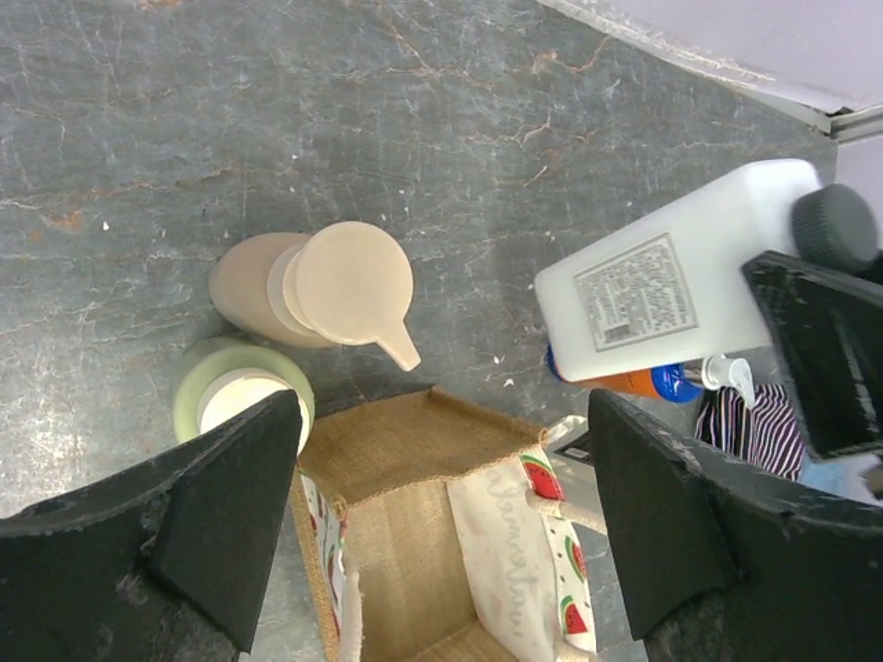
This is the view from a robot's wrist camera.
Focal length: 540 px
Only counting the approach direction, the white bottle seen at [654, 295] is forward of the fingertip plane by 4 inches.
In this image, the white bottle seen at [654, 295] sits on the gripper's right.
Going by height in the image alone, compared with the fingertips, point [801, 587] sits lower.
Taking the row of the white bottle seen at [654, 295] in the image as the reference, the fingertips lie below it.
